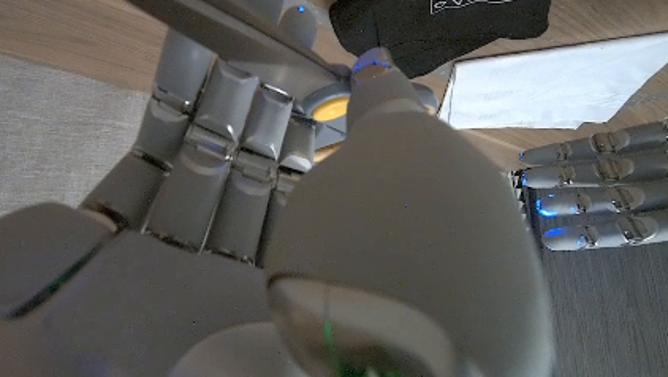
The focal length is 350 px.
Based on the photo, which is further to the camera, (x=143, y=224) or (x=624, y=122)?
(x=624, y=122)

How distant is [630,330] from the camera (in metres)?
1.677

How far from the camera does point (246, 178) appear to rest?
110 mm

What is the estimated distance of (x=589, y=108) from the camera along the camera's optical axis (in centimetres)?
53.3

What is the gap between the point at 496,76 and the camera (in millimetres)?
451

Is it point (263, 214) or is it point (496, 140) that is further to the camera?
point (496, 140)

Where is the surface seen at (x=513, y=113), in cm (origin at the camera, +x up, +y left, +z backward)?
(10.1, -24.9, -54.6)

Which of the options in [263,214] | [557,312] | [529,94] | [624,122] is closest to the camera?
[263,214]

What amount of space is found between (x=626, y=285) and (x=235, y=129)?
2.038 meters

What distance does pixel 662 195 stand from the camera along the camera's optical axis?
297 mm

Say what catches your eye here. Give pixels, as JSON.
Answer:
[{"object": "scissors", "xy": [217, 19]}]

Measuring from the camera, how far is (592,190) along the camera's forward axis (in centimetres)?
30.2

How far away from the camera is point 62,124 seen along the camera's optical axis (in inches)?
15.68

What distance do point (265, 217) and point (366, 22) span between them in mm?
244

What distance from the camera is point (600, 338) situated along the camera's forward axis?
173.1cm

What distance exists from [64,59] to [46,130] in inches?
3.36

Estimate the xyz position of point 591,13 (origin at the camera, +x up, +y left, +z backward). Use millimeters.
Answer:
(151, -233, -361)

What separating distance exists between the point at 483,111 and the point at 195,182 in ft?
1.704
